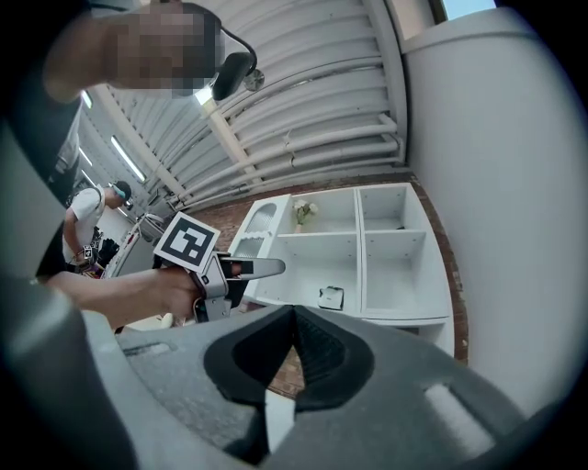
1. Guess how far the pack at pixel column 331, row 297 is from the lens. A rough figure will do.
Roughly 0.4 metres
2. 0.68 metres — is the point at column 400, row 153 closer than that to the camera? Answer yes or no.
No
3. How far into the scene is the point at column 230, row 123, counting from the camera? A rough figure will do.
Roughly 1.5 metres
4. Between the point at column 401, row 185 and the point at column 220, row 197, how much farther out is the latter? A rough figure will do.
Roughly 1.5 metres
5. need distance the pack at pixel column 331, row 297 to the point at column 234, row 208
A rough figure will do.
Roughly 1.9 metres
